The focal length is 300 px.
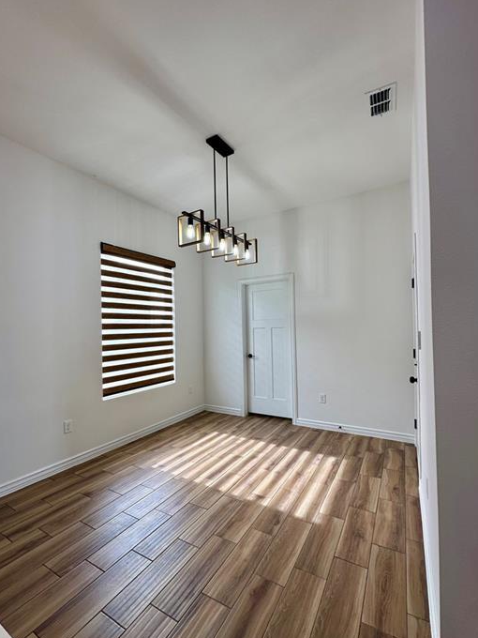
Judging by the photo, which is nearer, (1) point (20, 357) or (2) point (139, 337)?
(1) point (20, 357)

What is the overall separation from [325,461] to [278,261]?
2576 millimetres

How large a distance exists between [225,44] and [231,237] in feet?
4.44

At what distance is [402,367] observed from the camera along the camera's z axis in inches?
134

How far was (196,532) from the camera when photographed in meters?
1.90

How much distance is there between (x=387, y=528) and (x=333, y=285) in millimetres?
2635

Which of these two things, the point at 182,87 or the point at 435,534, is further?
the point at 182,87

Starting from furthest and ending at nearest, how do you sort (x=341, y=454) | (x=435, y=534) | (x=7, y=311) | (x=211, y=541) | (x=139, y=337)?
(x=139, y=337) → (x=341, y=454) → (x=7, y=311) → (x=211, y=541) → (x=435, y=534)

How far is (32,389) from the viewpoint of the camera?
8.55 ft

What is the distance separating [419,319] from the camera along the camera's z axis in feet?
7.01

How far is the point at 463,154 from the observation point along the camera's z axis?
110cm

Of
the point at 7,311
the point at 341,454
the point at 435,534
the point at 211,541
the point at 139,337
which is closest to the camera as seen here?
the point at 435,534

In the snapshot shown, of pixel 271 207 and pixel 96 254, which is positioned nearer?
pixel 96 254

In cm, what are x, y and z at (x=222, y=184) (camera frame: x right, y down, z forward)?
(-19, -151, 342)

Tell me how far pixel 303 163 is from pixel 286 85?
101 cm

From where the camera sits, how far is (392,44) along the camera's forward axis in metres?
1.81

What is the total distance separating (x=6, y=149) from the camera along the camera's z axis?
2524 millimetres

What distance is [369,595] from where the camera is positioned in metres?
1.44

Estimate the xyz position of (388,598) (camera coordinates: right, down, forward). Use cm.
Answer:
(72, 135, 143)

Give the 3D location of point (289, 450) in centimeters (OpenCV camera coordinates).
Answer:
(54, 142, 321)

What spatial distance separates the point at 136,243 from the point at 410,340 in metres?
3.39

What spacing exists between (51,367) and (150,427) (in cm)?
151

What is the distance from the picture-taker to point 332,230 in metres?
3.88
